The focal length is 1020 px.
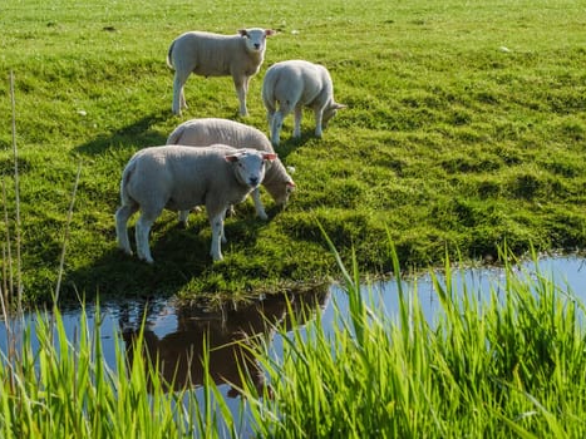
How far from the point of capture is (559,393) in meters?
4.54

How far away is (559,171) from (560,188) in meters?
0.59

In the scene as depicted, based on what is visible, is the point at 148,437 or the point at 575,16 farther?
the point at 575,16

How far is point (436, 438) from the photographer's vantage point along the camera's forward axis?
4.14 m

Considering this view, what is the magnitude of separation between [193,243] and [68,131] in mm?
3445

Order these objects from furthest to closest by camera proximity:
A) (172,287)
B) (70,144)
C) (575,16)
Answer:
1. (575,16)
2. (70,144)
3. (172,287)

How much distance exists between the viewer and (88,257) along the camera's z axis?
9295 millimetres

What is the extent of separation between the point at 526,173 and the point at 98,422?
8483 mm

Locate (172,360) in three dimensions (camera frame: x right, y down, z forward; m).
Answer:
(-0.86, 1.01, 7.28)

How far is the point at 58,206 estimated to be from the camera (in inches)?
404

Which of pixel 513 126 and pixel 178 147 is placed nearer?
pixel 178 147

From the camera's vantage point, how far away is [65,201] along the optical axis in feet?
34.1

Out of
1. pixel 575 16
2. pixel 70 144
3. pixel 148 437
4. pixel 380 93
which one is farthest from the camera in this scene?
pixel 575 16

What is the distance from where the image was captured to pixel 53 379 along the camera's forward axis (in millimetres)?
4305

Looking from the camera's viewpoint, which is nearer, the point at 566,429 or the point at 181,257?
the point at 566,429

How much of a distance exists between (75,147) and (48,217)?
1960 millimetres

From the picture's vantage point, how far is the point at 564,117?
1387 centimetres

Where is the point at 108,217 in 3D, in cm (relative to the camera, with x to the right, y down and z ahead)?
(-184, -2, 1010)

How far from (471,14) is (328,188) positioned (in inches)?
486

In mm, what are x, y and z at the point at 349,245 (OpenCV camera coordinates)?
(553, 252, 10012)

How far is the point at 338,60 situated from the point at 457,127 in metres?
3.06

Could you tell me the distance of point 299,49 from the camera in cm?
1684

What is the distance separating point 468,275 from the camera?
9.34 metres
